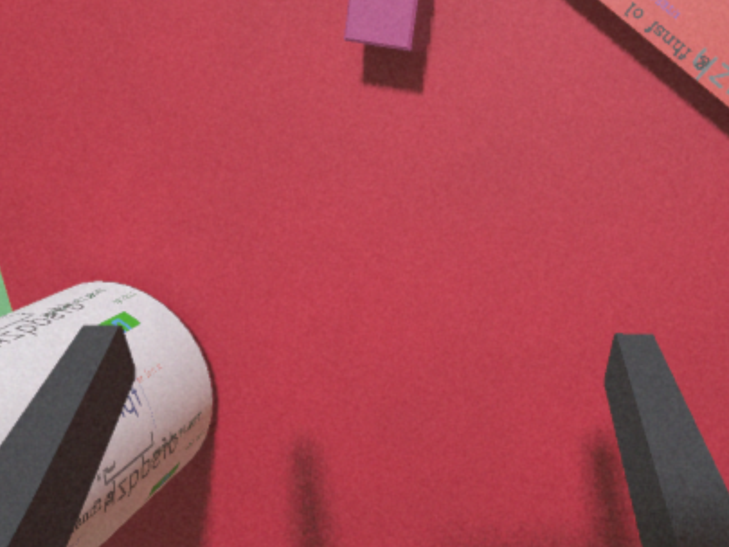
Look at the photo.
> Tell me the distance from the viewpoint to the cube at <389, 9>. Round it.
19 cm
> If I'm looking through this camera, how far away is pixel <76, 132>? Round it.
25 cm
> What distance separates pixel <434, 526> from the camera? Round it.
25 cm
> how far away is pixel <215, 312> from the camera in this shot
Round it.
26 cm
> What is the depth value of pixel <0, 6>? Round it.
25 cm
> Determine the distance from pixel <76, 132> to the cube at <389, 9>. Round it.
12 cm
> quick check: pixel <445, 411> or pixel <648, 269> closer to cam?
pixel <648, 269>
